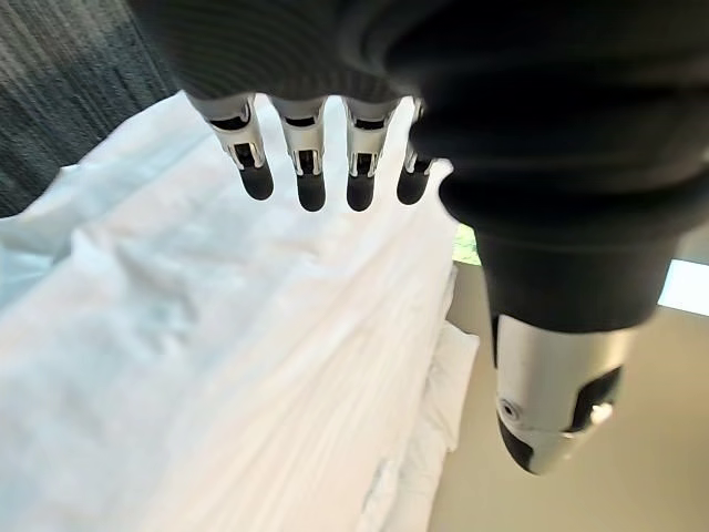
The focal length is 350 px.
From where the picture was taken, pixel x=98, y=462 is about 19.5 cm away.
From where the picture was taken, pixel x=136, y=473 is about 20.4 cm away.
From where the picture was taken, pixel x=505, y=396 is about 8.3 cm away.
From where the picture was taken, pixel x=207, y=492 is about 23.7 cm away.
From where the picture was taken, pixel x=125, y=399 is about 20.6 cm away.
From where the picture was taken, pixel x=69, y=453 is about 19.0 cm away.
